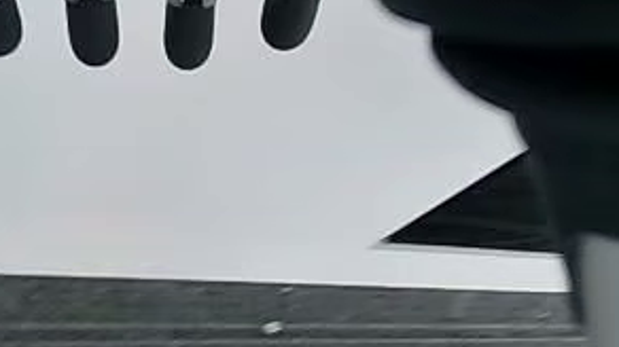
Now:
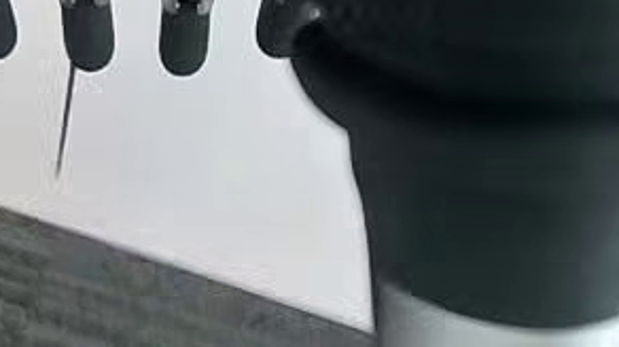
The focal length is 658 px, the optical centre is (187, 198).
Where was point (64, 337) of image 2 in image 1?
out of view
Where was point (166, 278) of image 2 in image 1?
[38, 293]
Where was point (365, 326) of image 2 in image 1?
[245, 280]
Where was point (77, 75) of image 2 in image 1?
out of view
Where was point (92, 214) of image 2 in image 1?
out of view
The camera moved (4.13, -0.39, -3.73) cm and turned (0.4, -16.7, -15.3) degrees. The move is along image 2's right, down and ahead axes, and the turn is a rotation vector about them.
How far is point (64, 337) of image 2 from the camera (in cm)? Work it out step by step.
Same point in image 1: out of view, so can't triangulate
Depth by eye ≈ 58.4 cm
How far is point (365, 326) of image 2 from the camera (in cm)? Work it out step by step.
Same point in image 1: (245, 280)
Lens distortion: small
With the camera's turn undone = (245, 280) rotated by (-0.4, 16.7, 15.3) degrees = (420, 330)
Parallax in x = 420 - 365 = 55 px
Pixels from centre = 420 - 187 = 233 px
Depth = (focal length × move right - pixels from centre × move ahead) / parallax = (658 × 4.13 - 233 × (-3.73)) / 55 = (2717.54 - (-869.09)) / 55 = 3586.63 / 55 = 65.2 cm
